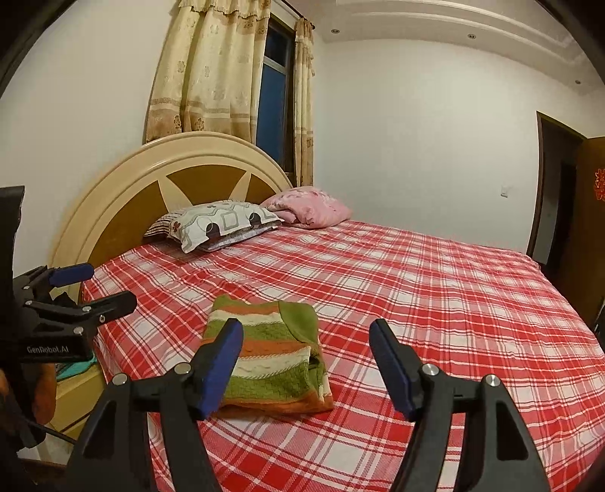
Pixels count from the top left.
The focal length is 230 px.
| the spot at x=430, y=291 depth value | 2.1 ft |
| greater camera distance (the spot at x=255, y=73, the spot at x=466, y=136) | the spot at x=466, y=136 |
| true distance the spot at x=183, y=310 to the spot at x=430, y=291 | 2.3 ft |
